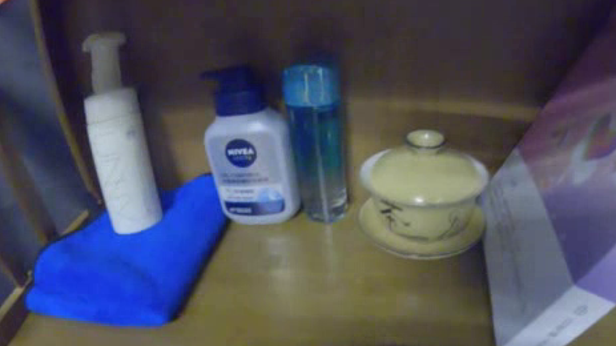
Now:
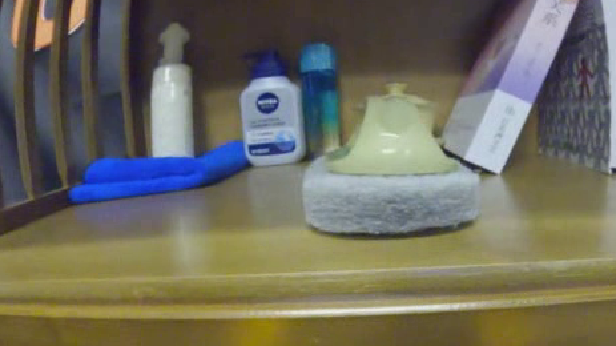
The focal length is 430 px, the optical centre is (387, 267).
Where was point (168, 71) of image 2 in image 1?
[103, 103]
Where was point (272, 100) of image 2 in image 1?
[247, 150]
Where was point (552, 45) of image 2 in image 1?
out of view
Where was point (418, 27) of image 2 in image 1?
[474, 27]
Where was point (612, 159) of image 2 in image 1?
out of view
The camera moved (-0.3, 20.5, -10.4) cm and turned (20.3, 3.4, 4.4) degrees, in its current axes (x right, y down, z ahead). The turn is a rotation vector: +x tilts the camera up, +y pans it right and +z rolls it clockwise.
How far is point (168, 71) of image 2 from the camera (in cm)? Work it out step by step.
Match in image 1: (103, 103)
Lens distortion: too large to triangulate
Estimated depth ≈ 36.3 cm
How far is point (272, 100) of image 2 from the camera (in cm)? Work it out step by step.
Match in image 1: (247, 150)
Lens distortion: too large to triangulate
Estimated depth ≈ 38.0 cm
